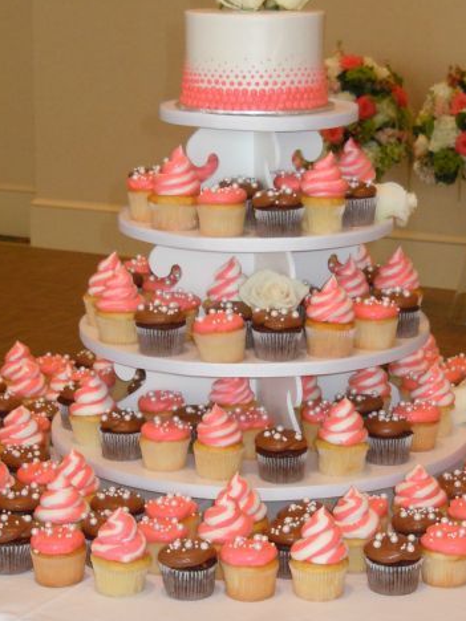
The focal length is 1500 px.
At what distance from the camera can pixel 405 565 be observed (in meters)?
2.85

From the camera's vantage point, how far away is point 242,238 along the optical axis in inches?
126

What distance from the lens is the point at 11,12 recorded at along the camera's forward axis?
9713 mm

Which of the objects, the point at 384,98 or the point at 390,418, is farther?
the point at 384,98

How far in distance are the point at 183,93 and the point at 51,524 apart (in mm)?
1066

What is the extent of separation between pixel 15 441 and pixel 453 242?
16.8 ft

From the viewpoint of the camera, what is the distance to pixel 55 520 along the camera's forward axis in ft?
9.93

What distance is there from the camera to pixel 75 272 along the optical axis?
8629mm

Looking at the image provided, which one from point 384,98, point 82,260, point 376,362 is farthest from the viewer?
point 82,260

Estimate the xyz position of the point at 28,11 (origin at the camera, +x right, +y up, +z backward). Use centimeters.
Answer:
(-131, 193, -968)

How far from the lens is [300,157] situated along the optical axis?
3504mm

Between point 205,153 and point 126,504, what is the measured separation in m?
0.87

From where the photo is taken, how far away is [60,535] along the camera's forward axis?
289cm

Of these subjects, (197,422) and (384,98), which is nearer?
(197,422)

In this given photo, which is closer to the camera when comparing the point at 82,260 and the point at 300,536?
the point at 300,536

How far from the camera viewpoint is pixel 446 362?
4247 mm

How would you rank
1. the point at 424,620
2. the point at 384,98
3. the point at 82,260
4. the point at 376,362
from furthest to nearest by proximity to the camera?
the point at 82,260
the point at 384,98
the point at 376,362
the point at 424,620

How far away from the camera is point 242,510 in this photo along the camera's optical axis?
9.80ft

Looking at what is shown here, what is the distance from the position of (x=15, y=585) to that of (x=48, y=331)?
4439 mm

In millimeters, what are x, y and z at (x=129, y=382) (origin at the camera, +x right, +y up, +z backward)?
(-252, -176, -3665)

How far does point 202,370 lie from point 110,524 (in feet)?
1.44

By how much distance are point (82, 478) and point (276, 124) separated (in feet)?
2.86

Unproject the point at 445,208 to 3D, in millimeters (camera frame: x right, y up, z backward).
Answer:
(1179, 564, -8311)
